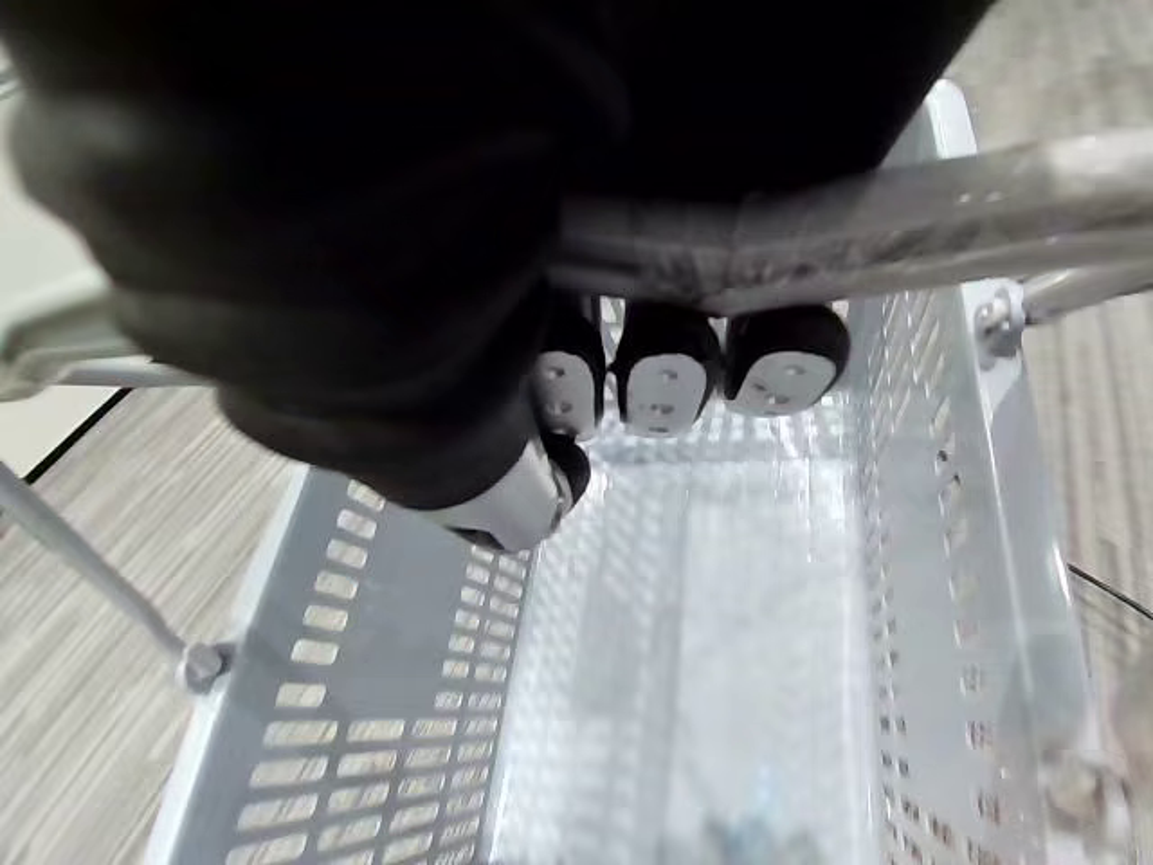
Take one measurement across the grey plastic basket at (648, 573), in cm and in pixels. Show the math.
Real size ≈ 24.3 cm
Edge pixels: (251, 573), (1063, 573)
Size in the image = 1063 - 251 = 812 px
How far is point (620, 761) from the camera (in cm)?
30.9
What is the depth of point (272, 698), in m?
0.201
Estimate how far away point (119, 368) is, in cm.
12.6
